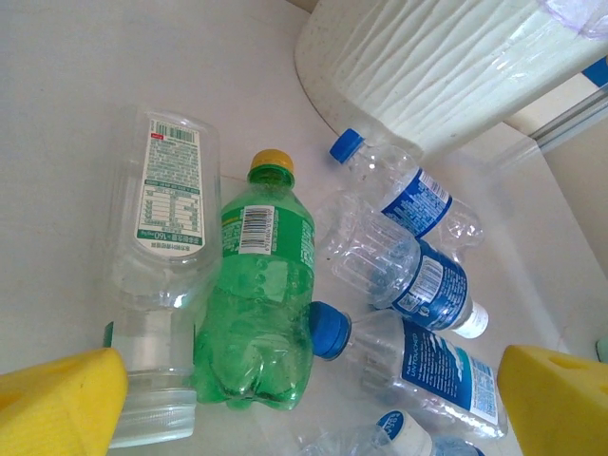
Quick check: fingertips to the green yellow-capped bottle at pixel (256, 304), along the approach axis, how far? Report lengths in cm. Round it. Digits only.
8
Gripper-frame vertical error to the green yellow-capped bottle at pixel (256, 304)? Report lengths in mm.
down: 42
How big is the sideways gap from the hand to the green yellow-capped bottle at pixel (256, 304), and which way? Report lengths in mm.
left: 26
